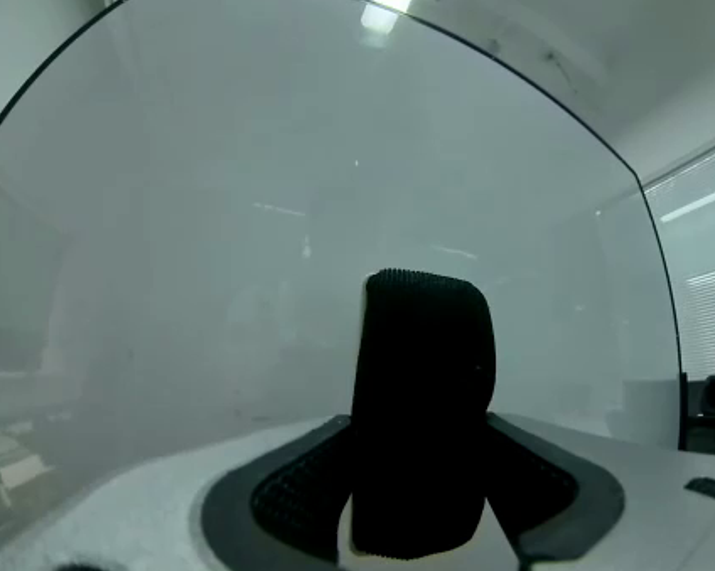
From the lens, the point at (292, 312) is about 14.8 cm away.
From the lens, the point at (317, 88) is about 19.5 cm away.
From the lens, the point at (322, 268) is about 15.8 cm away.
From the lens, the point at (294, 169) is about 17.0 cm away.
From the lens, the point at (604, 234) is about 25.7 cm away.
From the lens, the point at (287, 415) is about 13.6 cm away.
